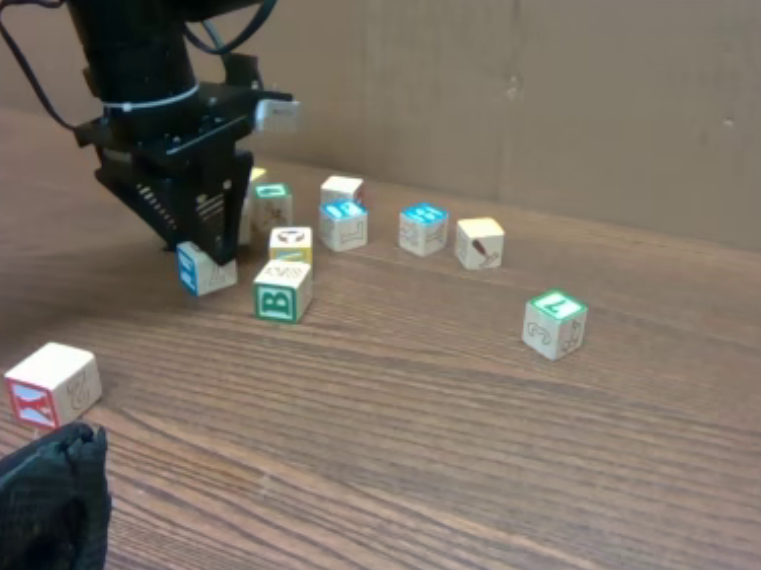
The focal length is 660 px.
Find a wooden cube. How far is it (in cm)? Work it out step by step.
Location: (285, 280)
Endpoints: (283, 262), (283, 321)
Apparent size = 321 − 262 = 59 px
True size ≈ 3.9 cm
Distance = focal length × true size ÷ apparent size = 660 × 3.9 ÷ 59 = 43.6 cm
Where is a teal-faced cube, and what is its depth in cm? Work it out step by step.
Location: (425, 222)
Endpoints: (424, 203), (424, 254)
Apparent size = 254 − 203 = 51 px
True size ≈ 4.1 cm
Distance = focal length × true size ÷ apparent size = 660 × 4.1 ÷ 51 = 53.1 cm
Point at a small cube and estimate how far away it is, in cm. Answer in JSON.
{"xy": [55, 386], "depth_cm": 33.0}
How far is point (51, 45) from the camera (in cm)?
81.8
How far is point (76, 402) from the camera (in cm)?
34.6
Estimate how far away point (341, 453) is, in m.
0.341
